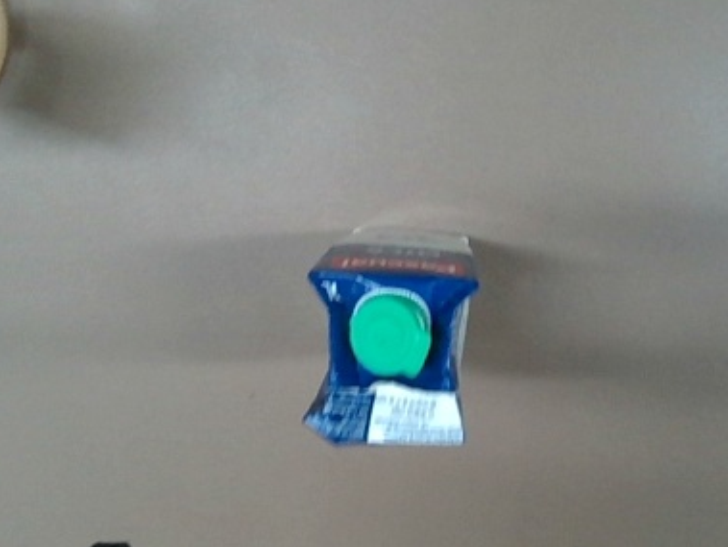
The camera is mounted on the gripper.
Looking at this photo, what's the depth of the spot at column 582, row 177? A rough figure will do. Approximately 47 cm.
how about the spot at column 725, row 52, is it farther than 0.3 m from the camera Yes.
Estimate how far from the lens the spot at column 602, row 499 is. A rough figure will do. 51 cm from the camera.
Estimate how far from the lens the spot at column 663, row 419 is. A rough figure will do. Roughly 49 cm.
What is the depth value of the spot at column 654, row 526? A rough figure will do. Roughly 50 cm from the viewpoint.
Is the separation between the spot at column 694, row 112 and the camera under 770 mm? Yes.
